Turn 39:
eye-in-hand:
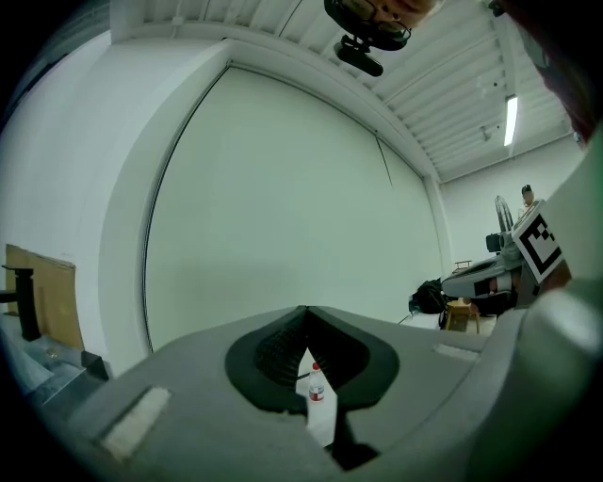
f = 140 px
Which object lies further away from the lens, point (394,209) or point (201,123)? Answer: Point (394,209) is deeper.
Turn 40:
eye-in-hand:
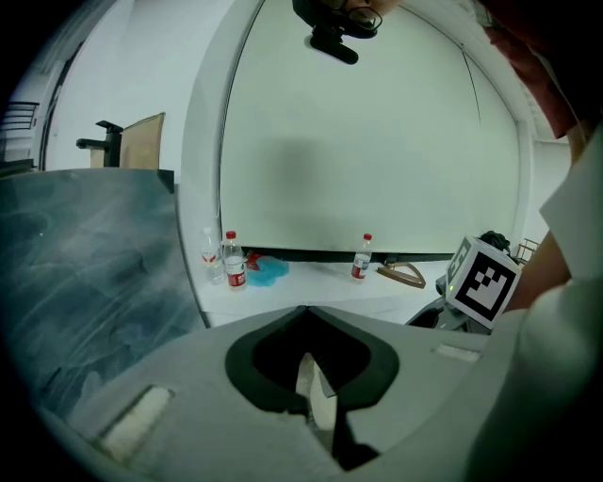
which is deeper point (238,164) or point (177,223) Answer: It would be point (238,164).
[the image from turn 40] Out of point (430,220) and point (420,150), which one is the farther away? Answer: Probably point (430,220).
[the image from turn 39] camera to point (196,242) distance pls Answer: Looks like 435 mm.
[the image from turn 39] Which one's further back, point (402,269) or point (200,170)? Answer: Point (402,269) sits farther back.
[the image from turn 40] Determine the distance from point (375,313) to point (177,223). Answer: Roughly 796 mm.
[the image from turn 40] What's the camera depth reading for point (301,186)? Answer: Estimated at 551 mm.
